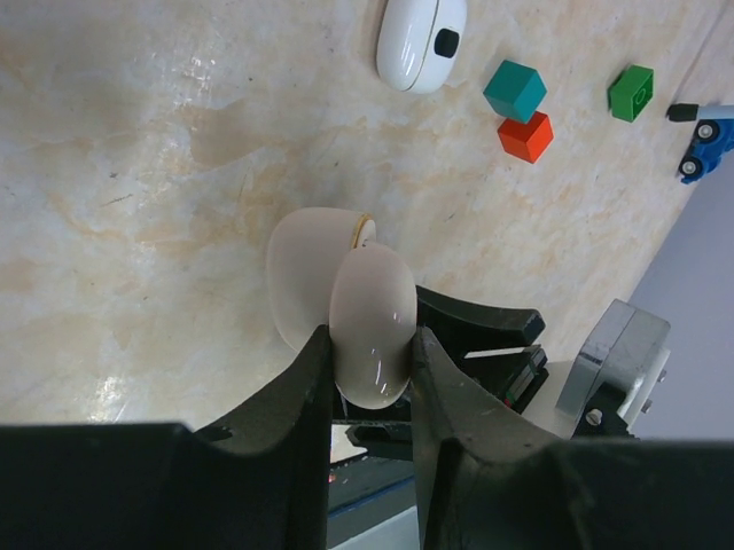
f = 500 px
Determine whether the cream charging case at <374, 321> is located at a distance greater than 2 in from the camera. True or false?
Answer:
True.
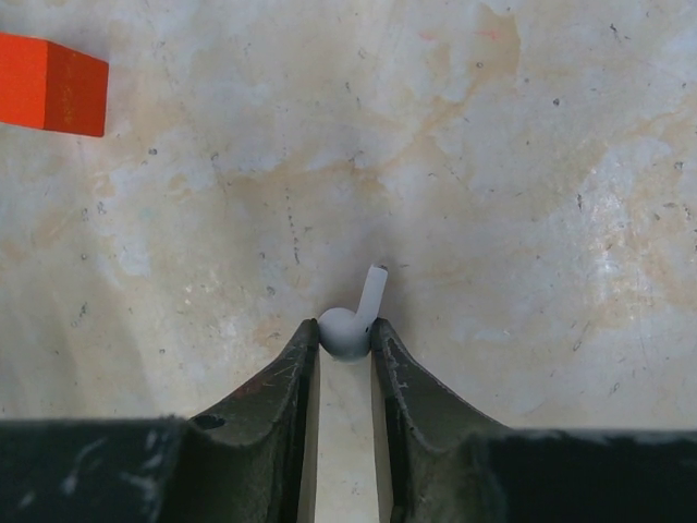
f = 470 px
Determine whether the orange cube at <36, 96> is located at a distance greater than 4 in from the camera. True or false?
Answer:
True.
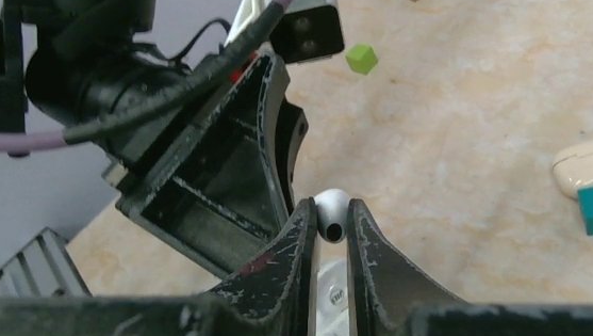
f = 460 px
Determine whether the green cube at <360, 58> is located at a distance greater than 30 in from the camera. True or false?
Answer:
False.
